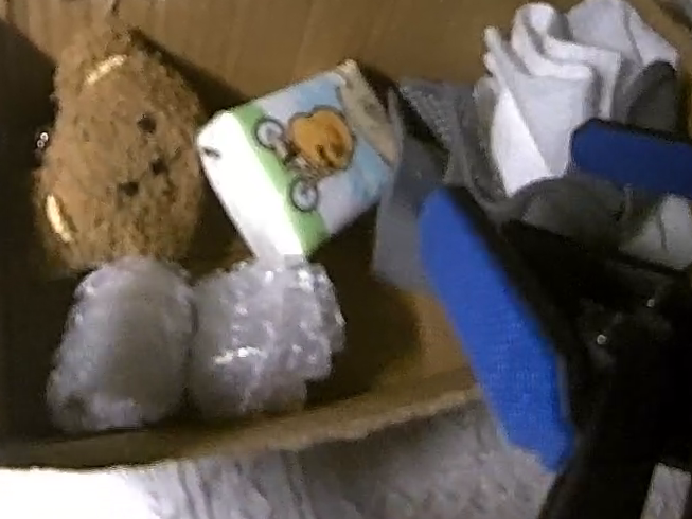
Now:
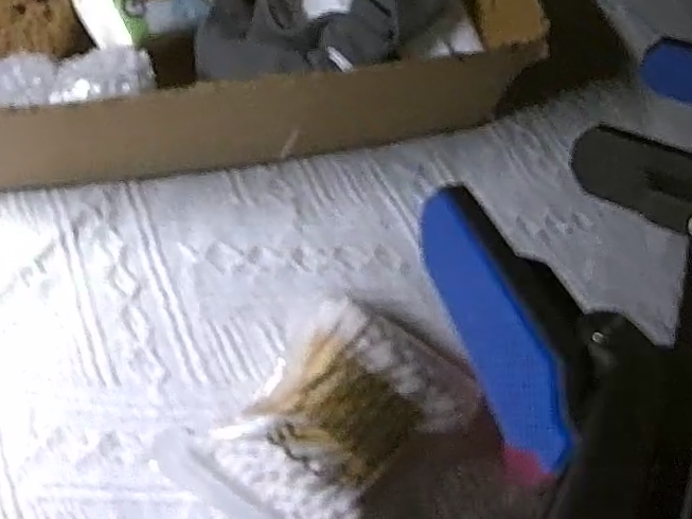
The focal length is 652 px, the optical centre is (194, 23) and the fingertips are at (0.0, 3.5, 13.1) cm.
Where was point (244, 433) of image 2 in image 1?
out of view
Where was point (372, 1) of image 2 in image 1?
[608, 175]
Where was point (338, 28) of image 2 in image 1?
[557, 200]
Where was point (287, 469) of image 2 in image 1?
out of view
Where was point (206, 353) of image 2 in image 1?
out of view
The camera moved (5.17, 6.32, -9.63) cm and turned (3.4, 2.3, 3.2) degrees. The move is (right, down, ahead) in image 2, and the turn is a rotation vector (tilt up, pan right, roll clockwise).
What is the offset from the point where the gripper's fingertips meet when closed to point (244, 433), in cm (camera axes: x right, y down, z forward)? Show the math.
Match in image 1: out of view, so can't triangulate
Depth: about 17.4 cm
Right of the camera: about 1.6 cm
Down from the camera: about 12.8 cm
From the fingertips = (right, down, depth) - fingertips = (1.6, 12.8, 17.4) - (0.0, 3.5, 13.1) = (1.6, 9.3, 4.3) cm
Would the fingertips close on that exact spot? no
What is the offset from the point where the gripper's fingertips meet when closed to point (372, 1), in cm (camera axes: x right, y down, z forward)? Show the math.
Match in image 1: (608, 175)
Lens distortion: too large to triangulate
Depth: about 27.9 cm
Right of the camera: about 7.8 cm
Down from the camera: about -1.0 cm
From the fingertips = (right, down, depth) - fingertips = (7.8, -1.0, 27.9) - (0.0, 3.5, 13.1) = (7.8, -4.5, 14.8) cm
Would the fingertips close on that exact spot? no
